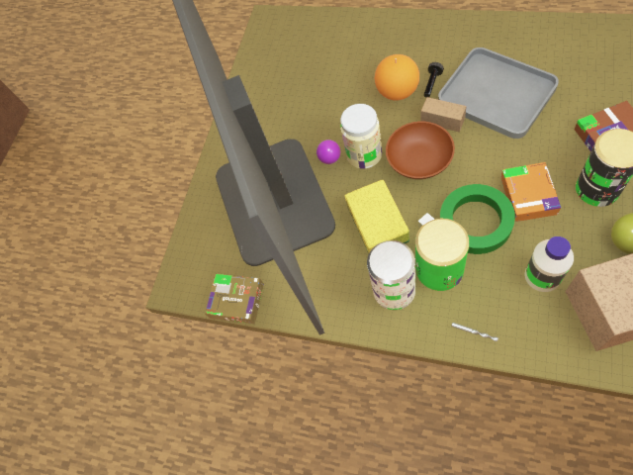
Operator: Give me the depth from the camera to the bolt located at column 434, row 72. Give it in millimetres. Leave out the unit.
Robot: 1013
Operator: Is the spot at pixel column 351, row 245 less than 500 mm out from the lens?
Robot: no
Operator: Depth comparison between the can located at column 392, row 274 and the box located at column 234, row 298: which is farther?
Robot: box
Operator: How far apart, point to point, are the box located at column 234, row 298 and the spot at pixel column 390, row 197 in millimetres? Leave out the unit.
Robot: 300
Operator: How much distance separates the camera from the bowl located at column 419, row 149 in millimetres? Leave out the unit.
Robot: 965
